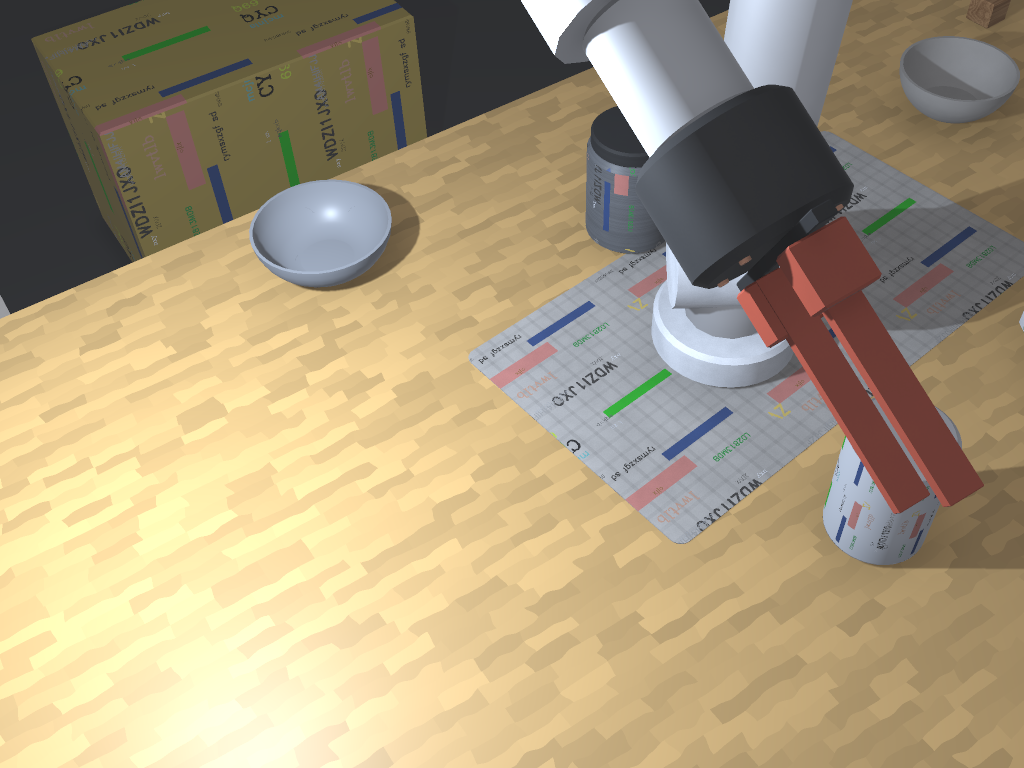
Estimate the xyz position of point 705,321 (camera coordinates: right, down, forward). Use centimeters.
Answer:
(15.7, -5.1, 92.0)

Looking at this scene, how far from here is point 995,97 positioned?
3.619ft

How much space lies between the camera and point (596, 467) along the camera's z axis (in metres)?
0.886

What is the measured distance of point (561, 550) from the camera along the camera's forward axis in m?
0.838

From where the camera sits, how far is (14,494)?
89.0 cm

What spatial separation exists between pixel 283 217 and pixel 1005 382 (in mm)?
649

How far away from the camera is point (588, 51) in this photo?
0.462 meters

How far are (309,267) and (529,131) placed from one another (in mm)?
286

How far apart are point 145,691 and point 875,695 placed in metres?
0.493

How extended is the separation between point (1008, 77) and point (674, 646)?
72.2cm

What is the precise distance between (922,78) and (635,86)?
2.809 ft

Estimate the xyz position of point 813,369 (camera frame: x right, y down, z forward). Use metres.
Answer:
(0.124, -0.006, 0.466)

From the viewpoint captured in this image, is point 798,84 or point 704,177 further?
point 798,84

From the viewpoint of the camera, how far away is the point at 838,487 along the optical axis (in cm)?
79.7

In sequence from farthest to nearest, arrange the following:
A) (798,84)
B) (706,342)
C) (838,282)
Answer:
1. (706,342)
2. (798,84)
3. (838,282)

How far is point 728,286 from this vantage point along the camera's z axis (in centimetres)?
86.4

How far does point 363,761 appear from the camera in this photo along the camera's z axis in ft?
2.422

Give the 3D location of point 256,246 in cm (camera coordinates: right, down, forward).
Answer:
(-22.9, -12.3, 101.6)

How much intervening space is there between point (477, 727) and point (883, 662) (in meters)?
0.278

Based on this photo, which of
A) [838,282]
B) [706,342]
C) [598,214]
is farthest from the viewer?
[598,214]

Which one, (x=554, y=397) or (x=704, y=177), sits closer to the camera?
(x=704, y=177)

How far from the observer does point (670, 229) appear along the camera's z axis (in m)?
0.445

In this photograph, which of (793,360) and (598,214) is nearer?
(793,360)
